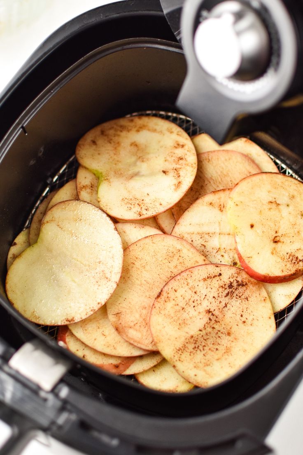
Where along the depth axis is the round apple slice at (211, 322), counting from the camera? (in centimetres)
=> ~35.4 cm.
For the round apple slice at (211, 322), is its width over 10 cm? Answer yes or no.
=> No.
